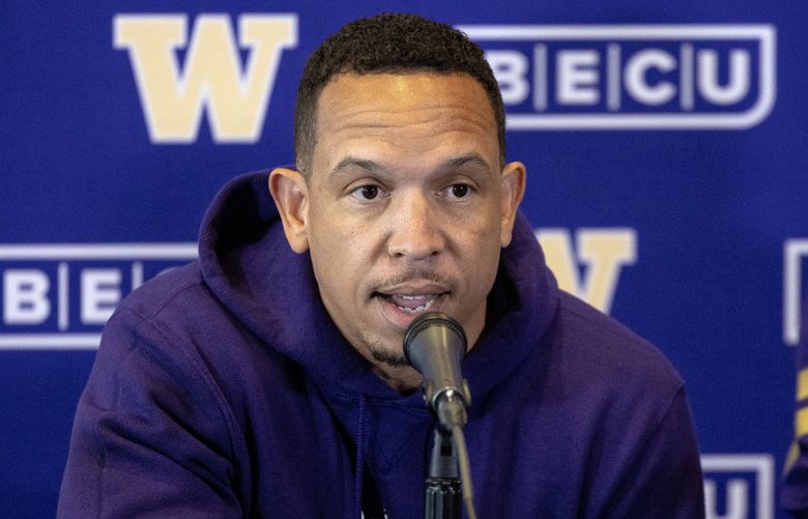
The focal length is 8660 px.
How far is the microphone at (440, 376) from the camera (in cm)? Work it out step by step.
Opposite edges: (416, 317), (466, 422)
True size across the line of sight: about 7.8 cm
Size in pixels = sqrt((466 - 416)^2 + (422 - 317)^2) = 116 px
Depth = focal length * true size / size in pixels = 8660 * 7.8 / 116 = 582.3 cm
